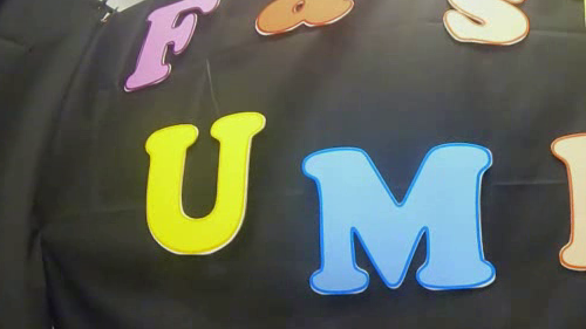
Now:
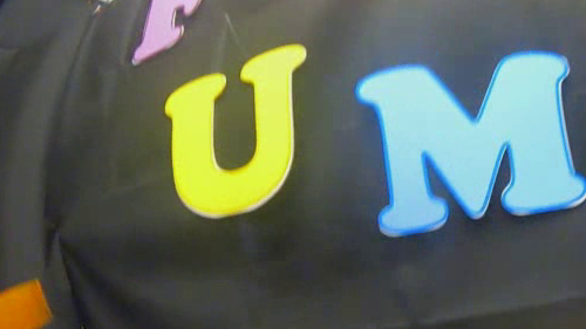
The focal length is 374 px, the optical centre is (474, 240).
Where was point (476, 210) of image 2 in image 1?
[393, 282]
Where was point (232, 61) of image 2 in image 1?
[206, 113]
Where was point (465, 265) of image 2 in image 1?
[381, 325]
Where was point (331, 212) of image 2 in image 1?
[272, 265]
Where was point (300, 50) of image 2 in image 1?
[260, 118]
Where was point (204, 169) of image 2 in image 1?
[171, 210]
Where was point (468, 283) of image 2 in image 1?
out of view
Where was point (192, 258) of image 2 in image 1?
[156, 283]
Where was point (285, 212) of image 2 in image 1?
[234, 259]
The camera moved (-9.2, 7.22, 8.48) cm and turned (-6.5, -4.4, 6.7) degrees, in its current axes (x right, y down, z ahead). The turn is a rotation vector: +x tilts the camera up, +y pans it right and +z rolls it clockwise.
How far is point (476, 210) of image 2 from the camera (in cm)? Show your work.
Same point in image 1: (393, 282)
Lens distortion: too large to triangulate
Depth: about 55.8 cm
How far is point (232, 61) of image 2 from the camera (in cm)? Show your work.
Same point in image 1: (206, 113)
Lens distortion: too large to triangulate
Depth: about 49.1 cm
